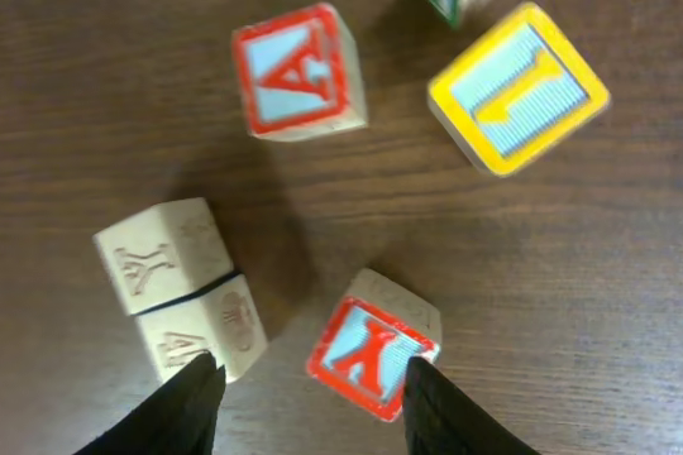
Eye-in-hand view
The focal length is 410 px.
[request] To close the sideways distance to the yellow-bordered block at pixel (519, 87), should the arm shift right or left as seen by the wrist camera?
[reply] Right
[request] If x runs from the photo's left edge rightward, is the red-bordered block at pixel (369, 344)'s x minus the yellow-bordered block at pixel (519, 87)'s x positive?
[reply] No
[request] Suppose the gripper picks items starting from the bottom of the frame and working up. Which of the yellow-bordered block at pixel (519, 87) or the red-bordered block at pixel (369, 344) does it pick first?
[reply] The red-bordered block
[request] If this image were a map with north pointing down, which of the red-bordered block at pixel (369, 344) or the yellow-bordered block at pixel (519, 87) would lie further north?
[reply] The red-bordered block
